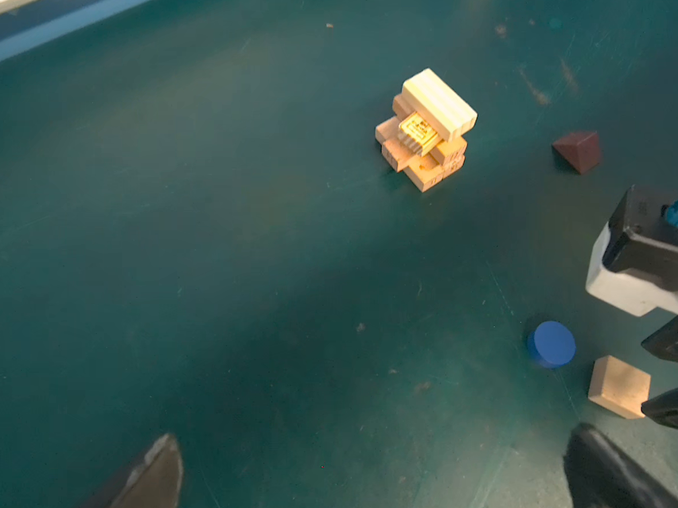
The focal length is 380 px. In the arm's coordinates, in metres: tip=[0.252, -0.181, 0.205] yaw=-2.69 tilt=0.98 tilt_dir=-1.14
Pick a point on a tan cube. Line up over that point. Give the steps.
Tan cube: pixel (622, 383)
Where the gripper would land: (362, 458)
Gap right in the picture ≈ 0.182 m
Gap up in the picture ≈ 0.040 m
Picture right, in the arm's axes = (cos(yaw), sin(yaw)) = (cos(-2.69), sin(-2.69)) = (-0.900, -0.436)
Picture up, in the arm's axes = (-sin(yaw), cos(yaw)) = (0.436, -0.900)
Move = gap right × picture right + gap up × picture up = 0.182 × (-0.900, -0.436) + 0.040 × (0.436, -0.900) = (-0.146, -0.115) m
Target = tip + move = (0.252, -0.181) + (-0.146, -0.115) = (0.106, -0.296) m
Distance to move = √((-0.146)² + (-0.115)²) = 0.186 m
Lined up already (within 0.02 m)? 0.186 ≥ 0.02, so no
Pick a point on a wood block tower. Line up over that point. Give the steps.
Wood block tower: pixel (423, 142)
Where the gripper would land: (362, 458)
Gap right in the picture ≈ 0.049 m
Gap up in the picture ≈ 0.204 m
Picture right, in the arm's axes = (cos(yaw), sin(yaw)) = (cos(-2.69), sin(-2.69)) = (-0.900, -0.436)
Picture up, in the arm's axes = (-sin(yaw), cos(yaw)) = (0.436, -0.900)
Move = gap right × picture right + gap up × picture up = 0.049 × (-0.900, -0.436) + 0.204 × (0.436, -0.900) = (0.045, -0.205) m
Target = tip + move = (0.252, -0.181) + (0.045, -0.205) = (0.297, -0.386) m
Distance to move = √(0.045² + (-0.205)²) = 0.210 m
Lined up already (within 0.02 m)? 0.210 ≥ 0.02, so no
